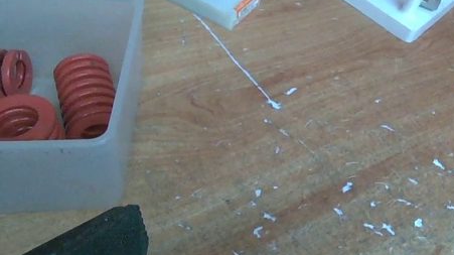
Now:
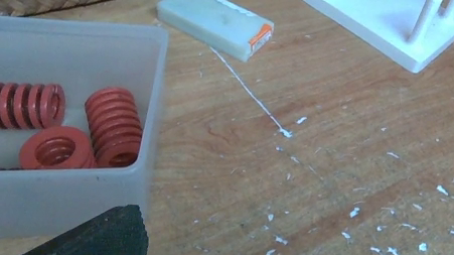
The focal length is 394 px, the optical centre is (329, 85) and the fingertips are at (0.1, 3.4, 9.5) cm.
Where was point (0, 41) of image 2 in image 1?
out of view
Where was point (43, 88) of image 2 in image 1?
[6, 53]
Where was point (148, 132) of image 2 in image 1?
[120, 101]
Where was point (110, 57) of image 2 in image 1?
[79, 21]
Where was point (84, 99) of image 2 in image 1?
[52, 66]
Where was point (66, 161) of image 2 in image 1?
[29, 132]
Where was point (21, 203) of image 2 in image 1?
out of view
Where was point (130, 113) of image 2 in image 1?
[104, 82]
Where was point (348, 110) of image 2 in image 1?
[341, 81]
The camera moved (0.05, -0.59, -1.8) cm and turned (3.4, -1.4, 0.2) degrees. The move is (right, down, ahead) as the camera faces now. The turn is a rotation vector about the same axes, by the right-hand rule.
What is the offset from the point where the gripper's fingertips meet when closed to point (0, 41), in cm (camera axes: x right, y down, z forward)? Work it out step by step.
In image 1: out of view, so can't triangulate
Estimated depth ≈ 22.9 cm
Right of the camera ≈ -19.4 cm
Down from the camera ≈ -2.6 cm
Offset = (right, down, depth) - fingertips = (-19.4, -2.6, 22.9) - (0.1, 3.4, 9.5) = (-19.5, -6.0, 13.4) cm
Would the fingertips close on that exact spot? no
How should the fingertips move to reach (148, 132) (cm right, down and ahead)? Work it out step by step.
In image 1: (120, 101)
Lens distortion: small
With the camera's turn undone = (120, 101) rotated by (-3.4, 1.4, -0.2) degrees = (131, 125)
Disparity in x = 131 - 148 = -17 px
Pixels from centre = 131 - 329 = -198 px
Depth = (focal length × move right - pixels from centre × move ahead) / disparity = (394 × 0.05 - (-198) × (-1.8)) / (-17) = (19.7 - 356.4) / (-17) = -336.7 / (-17) = 19.8 cm
Right of the camera = (x - centre x) × depth / focal length = (148 - 329) × 19.8 / 394 = -9.1 cm
Down from the camera = (y - centre y) × depth / focal length = (132 - 85) × 19.8 / 394 = 2.4 cm
Offset = (right, down, depth) - fingertips = (-9.1, 2.4, 19.8) - (0.1, 3.4, 9.5) = (-9.2, -1.0, 10.3) cm
Would the fingertips close on that exact spot? no
